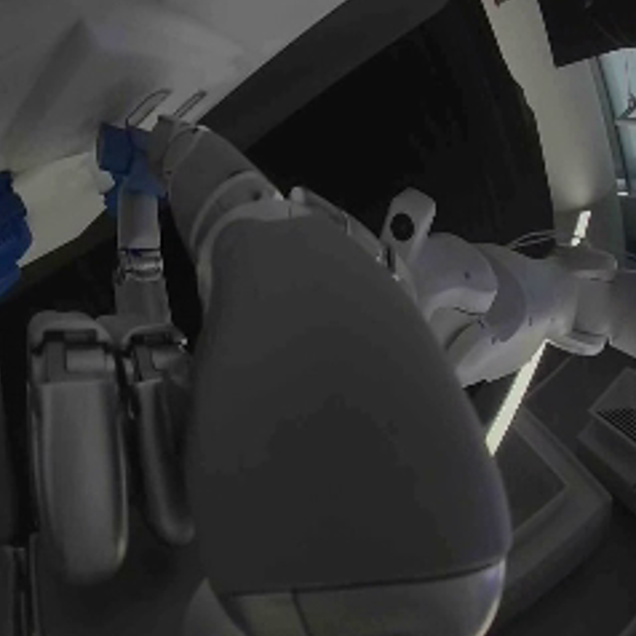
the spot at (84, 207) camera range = 21.3 centimetres.
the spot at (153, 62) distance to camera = 10.3 centimetres.
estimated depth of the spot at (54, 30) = 5.9 centimetres.
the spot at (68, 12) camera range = 5.7 centimetres.
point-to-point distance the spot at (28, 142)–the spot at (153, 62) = 5.0 centimetres.
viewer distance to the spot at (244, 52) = 16.0 centimetres.
